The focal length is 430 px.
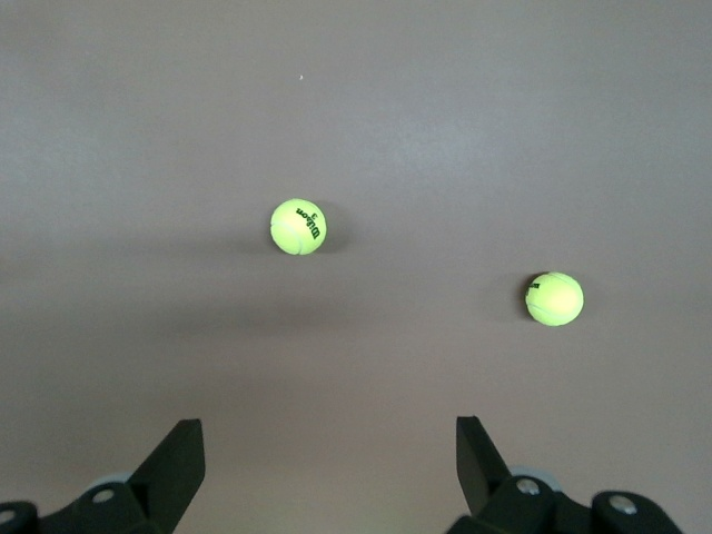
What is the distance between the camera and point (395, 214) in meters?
0.562

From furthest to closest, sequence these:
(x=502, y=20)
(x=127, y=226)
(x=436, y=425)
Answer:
(x=436, y=425) → (x=127, y=226) → (x=502, y=20)

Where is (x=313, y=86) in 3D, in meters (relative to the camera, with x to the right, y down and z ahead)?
(-0.056, -0.226, 0.532)

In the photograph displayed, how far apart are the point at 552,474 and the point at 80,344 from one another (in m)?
0.708

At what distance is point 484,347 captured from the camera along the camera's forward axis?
1.962 feet

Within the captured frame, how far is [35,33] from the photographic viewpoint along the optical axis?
0.519 meters

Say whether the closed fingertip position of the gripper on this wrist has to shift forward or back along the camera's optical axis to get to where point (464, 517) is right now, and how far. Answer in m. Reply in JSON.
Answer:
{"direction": "back", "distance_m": 0.076}

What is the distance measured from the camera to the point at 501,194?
0.557 m

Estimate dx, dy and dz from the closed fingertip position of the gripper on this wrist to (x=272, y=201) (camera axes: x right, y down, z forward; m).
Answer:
(-0.102, -0.147, 0.396)

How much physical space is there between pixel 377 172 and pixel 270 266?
0.613 feet

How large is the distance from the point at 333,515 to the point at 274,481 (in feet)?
0.347

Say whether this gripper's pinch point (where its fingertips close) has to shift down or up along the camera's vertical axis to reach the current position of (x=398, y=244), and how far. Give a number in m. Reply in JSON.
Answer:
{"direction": "up", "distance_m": 0.092}

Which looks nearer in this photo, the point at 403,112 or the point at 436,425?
the point at 403,112

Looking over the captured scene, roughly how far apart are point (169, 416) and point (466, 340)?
439mm

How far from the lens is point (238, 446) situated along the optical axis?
628mm

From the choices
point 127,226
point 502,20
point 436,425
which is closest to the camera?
point 502,20

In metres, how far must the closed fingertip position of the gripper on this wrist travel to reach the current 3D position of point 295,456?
0.522

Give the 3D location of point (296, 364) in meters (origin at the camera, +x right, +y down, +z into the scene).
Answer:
(-0.087, 0.134, 0.603)

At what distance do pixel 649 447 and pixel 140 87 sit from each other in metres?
0.859

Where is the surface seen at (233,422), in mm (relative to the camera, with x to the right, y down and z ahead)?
(-182, 222, 621)

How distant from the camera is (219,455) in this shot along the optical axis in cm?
63.1

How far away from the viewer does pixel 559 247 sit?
1.871ft

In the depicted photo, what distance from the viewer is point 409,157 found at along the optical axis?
548 mm

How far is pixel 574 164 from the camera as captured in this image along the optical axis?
0.549 metres

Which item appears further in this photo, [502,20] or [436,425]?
[436,425]

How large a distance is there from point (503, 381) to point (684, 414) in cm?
27.2
